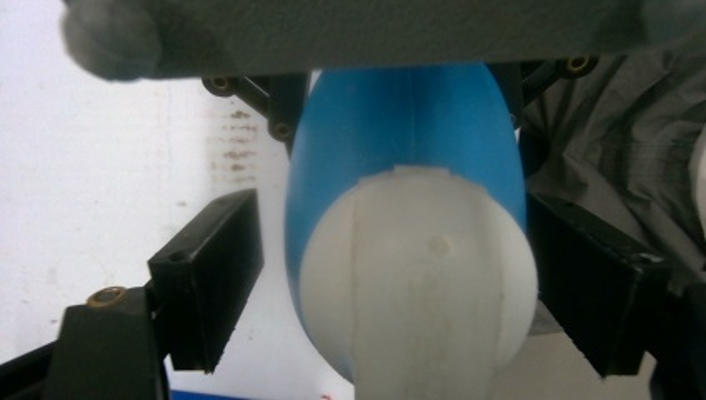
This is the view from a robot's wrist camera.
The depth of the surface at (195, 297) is 89mm.
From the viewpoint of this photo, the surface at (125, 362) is 68mm away.
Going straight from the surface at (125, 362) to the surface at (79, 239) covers 331mm.
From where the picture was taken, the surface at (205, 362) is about 95mm away.
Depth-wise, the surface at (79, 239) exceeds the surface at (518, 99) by 243mm.
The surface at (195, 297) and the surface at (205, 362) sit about 20mm from each other.
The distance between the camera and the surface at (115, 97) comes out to 309mm.
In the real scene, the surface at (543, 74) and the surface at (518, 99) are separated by 9mm, point to point.
